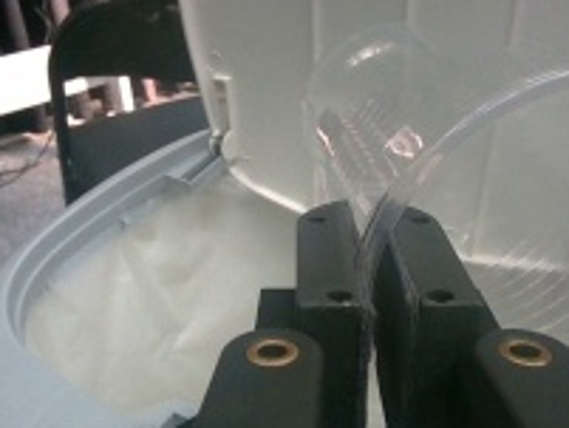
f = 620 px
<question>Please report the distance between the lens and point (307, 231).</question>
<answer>107mm</answer>
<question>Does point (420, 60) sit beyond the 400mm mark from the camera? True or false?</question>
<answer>false</answer>
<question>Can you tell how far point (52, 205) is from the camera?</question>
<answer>1784mm</answer>
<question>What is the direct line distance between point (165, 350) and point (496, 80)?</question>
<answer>181mm</answer>
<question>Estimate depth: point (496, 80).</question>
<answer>188mm</answer>
